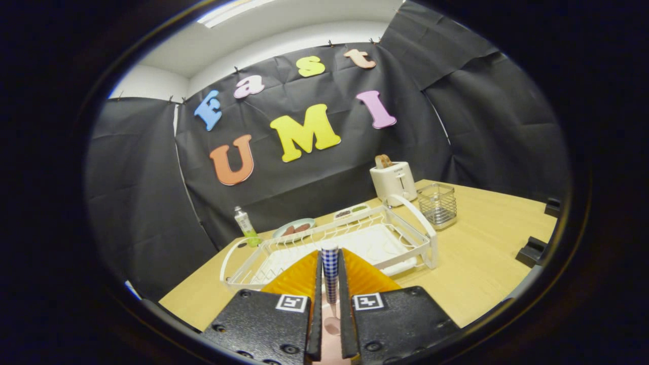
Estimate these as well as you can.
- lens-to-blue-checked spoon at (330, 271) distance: 11.5 cm
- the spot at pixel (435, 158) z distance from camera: 85.2 cm
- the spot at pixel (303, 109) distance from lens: 82.2 cm
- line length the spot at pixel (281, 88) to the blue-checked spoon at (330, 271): 106.8 cm
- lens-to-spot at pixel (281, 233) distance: 68.8 cm
